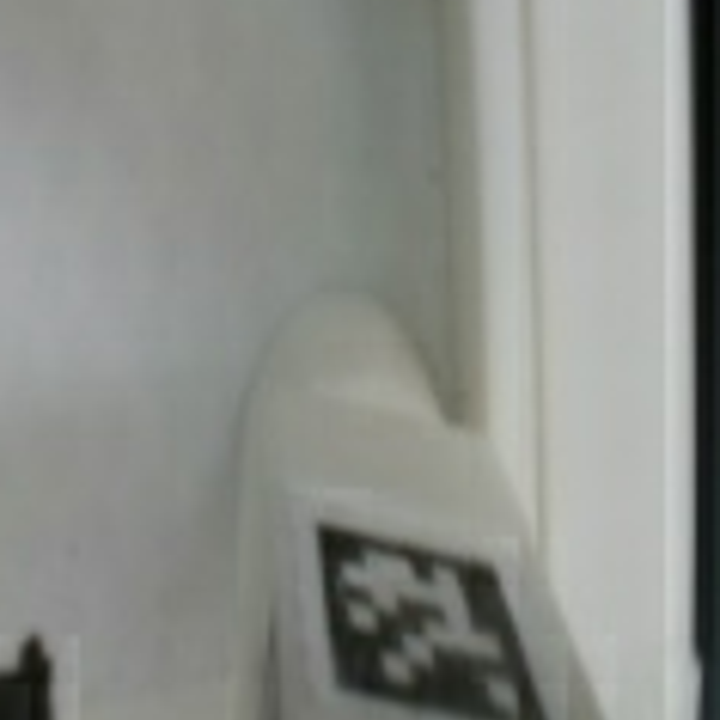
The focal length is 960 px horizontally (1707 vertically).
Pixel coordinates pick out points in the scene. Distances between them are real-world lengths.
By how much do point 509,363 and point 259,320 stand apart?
42mm

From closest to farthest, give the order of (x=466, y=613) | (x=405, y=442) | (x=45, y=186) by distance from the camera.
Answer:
(x=466, y=613) → (x=405, y=442) → (x=45, y=186)

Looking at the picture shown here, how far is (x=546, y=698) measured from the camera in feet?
0.303

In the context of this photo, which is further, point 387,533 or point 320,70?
point 320,70

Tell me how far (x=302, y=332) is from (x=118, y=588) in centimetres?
3.8

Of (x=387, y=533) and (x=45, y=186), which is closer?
(x=387, y=533)

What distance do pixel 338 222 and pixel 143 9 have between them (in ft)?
0.115

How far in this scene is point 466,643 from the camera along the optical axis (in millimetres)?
96

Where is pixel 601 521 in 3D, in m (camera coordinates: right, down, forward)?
(0.033, 0.012, 0.134)

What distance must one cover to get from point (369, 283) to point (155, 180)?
3.5 cm

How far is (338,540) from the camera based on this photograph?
10.3 centimetres

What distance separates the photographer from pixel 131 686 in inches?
6.28

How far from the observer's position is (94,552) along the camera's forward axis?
6.10 inches

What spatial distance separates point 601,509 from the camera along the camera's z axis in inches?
5.28

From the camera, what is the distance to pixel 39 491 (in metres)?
0.152

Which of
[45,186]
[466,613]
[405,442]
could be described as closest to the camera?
[466,613]

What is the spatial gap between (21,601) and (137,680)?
20mm

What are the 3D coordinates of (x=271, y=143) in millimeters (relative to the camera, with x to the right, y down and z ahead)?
(-14, -19, 147)

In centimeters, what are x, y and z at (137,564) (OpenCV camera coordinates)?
(-3.6, 1.8, 15.6)

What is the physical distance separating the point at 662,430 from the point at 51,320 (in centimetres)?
9.0

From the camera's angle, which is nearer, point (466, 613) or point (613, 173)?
point (466, 613)

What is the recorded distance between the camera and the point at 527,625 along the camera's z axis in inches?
3.95

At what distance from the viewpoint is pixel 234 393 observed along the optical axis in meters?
0.153
